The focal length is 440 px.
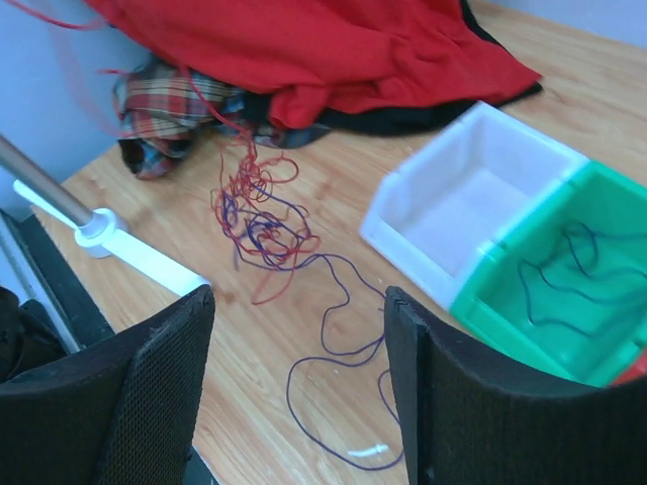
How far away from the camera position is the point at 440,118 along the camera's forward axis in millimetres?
534

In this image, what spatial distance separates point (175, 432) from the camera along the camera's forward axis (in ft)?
0.345

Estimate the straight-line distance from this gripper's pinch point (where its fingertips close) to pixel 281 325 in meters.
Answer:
0.302

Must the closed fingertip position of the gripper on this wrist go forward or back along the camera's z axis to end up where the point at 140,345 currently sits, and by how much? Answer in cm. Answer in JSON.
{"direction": "back", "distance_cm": 5.8}

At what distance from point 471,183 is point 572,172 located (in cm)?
11.9

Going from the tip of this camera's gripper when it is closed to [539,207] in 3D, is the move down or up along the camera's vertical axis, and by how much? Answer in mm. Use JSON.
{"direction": "up", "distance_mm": 48}

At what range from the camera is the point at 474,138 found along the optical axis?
46.3 centimetres

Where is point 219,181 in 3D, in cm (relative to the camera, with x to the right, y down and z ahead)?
(-13.6, -8.0, 56.6)

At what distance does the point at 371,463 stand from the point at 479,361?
1.054ft

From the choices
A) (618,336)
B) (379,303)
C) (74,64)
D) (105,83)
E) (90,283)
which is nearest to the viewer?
(618,336)

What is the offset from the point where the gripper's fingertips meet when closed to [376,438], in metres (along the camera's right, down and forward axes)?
(0.053, 0.148, 0.222)

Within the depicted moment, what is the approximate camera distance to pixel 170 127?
1.757 feet

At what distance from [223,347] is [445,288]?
8.90 inches

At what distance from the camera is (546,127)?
516mm

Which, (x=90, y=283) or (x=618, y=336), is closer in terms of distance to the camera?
(x=618, y=336)

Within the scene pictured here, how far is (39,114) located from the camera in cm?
59.4

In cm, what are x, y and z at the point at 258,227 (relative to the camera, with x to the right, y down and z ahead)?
(-7.7, -1.7, 51.3)

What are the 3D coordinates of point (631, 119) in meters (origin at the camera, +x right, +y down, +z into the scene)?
(0.355, -0.142, 0.500)

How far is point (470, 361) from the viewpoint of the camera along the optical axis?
8.3cm

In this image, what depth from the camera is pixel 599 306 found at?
0.389 metres

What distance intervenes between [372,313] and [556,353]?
16.5 centimetres

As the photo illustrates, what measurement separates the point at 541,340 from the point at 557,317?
27 millimetres

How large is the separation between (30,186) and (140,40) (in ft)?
0.700

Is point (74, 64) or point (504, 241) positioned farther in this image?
point (74, 64)

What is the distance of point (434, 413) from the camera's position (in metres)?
0.085

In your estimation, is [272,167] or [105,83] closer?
[272,167]

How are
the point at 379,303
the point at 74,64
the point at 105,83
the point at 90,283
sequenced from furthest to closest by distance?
the point at 105,83 > the point at 74,64 > the point at 90,283 > the point at 379,303
